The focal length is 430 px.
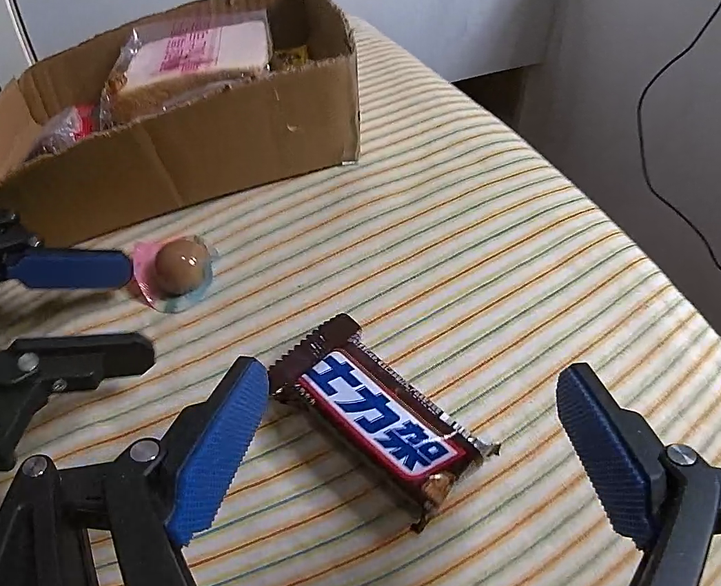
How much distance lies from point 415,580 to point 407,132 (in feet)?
0.725

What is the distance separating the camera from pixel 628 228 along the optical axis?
0.470m

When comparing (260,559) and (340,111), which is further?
(340,111)

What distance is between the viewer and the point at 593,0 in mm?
361

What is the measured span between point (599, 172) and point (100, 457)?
593mm

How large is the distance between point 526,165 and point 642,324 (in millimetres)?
108

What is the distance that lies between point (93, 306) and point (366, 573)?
16.7cm

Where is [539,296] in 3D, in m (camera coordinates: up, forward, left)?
(-0.002, 0.166, -0.074)

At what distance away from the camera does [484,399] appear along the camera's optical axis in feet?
0.479

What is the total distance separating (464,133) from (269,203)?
11.7cm

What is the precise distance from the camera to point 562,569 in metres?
0.108

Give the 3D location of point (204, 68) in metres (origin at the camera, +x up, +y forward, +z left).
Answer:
(0.133, 0.221, 0.099)

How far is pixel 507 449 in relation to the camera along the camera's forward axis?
135 mm

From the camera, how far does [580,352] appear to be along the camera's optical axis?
0.150 meters

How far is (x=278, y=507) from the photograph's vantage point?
13.1 cm

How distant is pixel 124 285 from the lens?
0.175 meters

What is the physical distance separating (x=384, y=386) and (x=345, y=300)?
2.00 inches

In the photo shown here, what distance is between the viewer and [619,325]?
0.155m

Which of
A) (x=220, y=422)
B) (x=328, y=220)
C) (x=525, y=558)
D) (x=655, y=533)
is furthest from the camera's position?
(x=328, y=220)

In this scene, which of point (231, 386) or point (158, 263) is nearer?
point (231, 386)

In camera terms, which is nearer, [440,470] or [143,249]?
[440,470]

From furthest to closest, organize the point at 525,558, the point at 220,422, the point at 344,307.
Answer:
the point at 344,307 → the point at 525,558 → the point at 220,422

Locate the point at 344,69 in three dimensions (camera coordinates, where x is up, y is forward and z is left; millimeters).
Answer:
(99, 172, 9)
